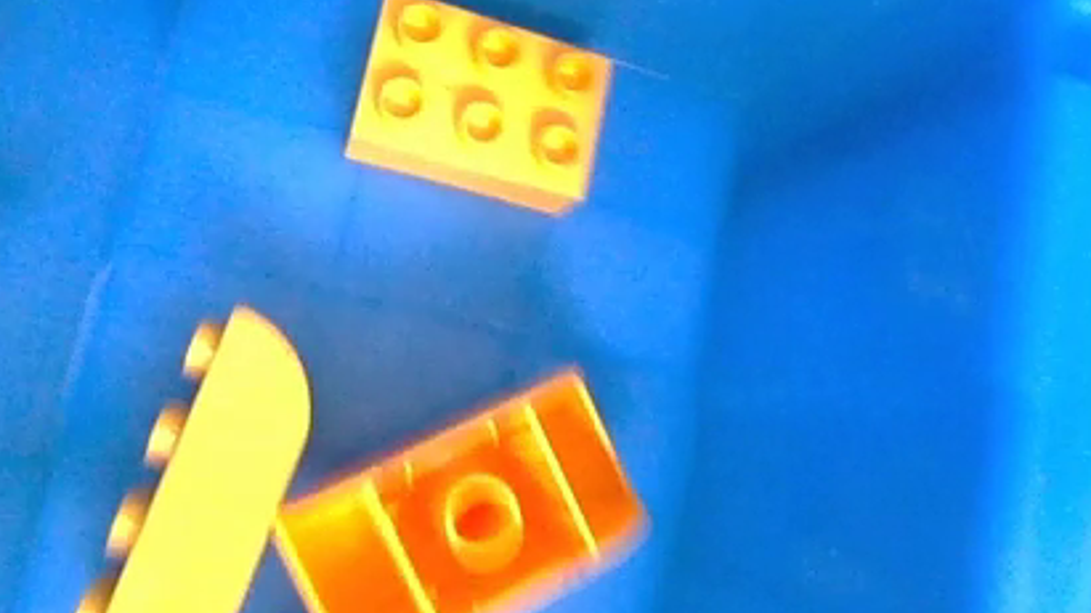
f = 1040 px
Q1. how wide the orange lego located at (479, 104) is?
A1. 4.7 centimeters.

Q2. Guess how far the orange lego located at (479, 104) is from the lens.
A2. 20.6 centimeters.

